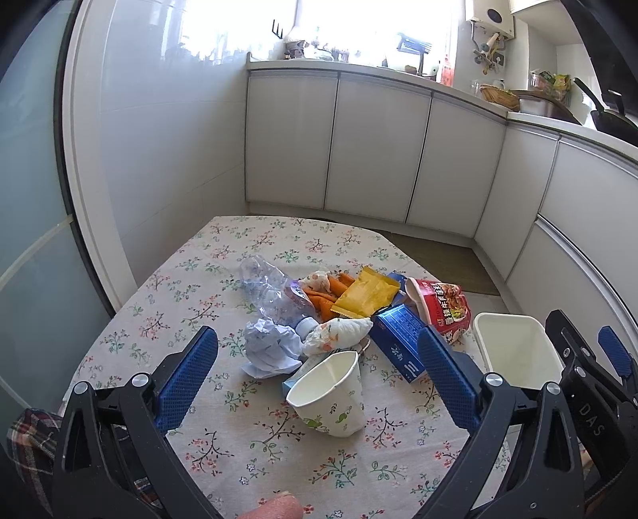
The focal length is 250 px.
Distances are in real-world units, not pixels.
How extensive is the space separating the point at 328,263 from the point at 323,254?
3.3 centimetres

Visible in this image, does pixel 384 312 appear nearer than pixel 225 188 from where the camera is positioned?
Yes

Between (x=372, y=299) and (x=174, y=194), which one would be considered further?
(x=174, y=194)

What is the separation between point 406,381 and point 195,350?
0.288m

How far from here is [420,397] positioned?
26.5 centimetres

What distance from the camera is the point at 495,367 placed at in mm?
456

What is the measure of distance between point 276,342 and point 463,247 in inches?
47.97

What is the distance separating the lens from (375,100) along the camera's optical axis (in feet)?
2.744

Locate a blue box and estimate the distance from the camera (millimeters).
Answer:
(399, 337), 302 millimeters

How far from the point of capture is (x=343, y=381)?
0.203 meters

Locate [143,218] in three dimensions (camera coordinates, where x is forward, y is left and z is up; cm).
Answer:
(50.3, 44.5, 10.8)

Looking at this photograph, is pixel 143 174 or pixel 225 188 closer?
pixel 143 174

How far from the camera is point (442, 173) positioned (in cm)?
96.1

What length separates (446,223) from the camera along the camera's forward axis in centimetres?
109.4

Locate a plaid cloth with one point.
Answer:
(28, 435)

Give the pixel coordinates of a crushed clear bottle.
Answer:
[271,294]

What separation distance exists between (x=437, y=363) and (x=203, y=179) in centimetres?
86.2

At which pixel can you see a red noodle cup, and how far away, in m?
[445,306], 0.339 m

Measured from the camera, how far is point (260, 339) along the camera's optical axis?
25.8cm

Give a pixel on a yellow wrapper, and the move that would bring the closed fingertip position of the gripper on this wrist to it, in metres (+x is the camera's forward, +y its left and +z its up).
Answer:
(365, 294), offset (0.241, -0.071, -0.016)

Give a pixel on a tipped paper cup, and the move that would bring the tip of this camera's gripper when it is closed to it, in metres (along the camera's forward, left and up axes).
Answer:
(329, 393), offset (0.063, -0.009, -0.081)

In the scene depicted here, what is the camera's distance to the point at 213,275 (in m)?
0.424

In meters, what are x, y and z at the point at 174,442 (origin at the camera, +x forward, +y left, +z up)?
(0.179, 0.159, -0.200)
